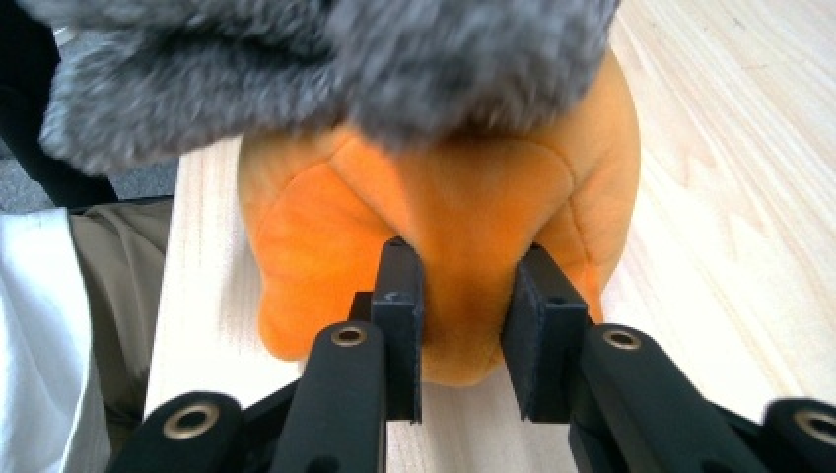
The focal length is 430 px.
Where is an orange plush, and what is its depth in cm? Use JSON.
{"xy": [486, 194], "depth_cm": 9.4}
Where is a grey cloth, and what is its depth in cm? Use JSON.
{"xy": [209, 69], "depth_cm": 9.1}
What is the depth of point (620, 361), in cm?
6.4
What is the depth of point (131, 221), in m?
0.28
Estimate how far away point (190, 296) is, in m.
0.17
